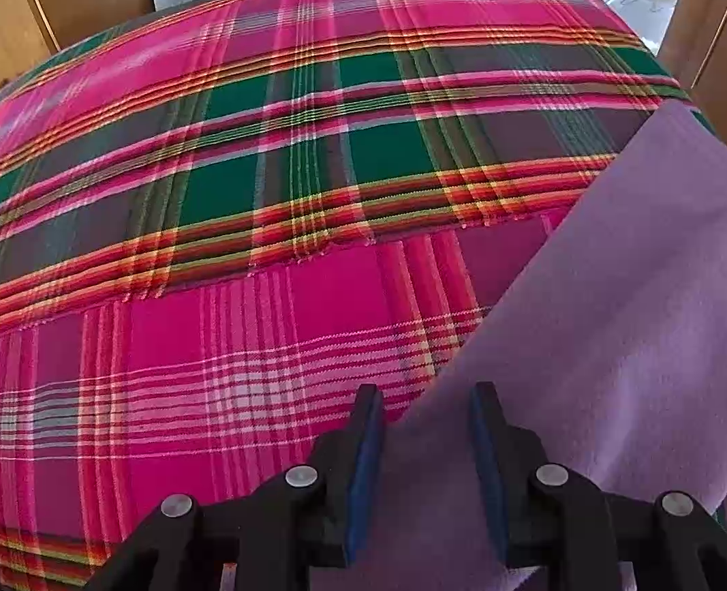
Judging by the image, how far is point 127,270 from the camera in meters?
0.169

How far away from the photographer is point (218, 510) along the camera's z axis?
2.93 inches

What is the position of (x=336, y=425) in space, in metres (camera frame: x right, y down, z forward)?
(-0.009, 0.041, 0.129)

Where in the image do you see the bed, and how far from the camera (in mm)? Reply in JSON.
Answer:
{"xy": [228, 190], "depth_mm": 182}

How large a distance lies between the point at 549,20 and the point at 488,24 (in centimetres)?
5.5

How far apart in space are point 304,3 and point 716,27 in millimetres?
1312

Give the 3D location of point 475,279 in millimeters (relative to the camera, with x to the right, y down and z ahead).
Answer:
(41, -6, 147)

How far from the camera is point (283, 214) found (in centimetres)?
17.1

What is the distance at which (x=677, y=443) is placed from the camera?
0.327 ft

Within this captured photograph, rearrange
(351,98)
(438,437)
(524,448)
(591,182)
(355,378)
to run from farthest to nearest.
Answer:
(351,98), (591,182), (355,378), (438,437), (524,448)

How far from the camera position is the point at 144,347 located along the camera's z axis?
0.150 m

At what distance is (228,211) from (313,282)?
0.057m

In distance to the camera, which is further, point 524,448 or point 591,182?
point 591,182

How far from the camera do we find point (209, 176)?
189 millimetres

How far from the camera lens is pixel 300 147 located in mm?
190

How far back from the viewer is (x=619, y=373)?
11.0 cm

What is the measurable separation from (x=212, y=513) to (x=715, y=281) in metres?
0.180

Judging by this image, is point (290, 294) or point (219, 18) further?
point (219, 18)
